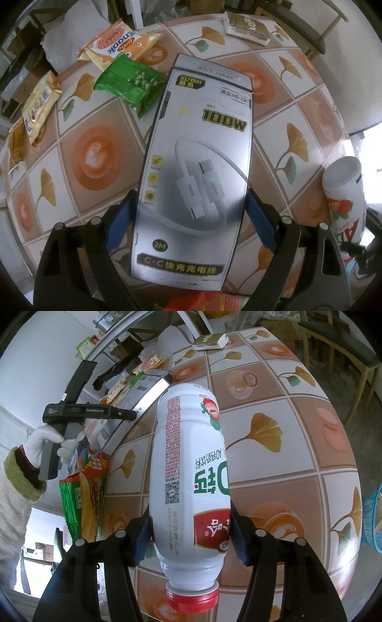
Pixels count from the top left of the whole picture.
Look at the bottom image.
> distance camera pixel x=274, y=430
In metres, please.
0.127 metres.
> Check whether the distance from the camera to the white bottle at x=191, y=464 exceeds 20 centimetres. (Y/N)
N.
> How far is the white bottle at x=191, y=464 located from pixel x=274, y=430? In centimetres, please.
9.9 centimetres.
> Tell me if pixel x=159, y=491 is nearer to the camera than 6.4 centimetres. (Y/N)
N.
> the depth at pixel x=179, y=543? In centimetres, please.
8.2 centimetres.
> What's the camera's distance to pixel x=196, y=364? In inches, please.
9.8 inches.
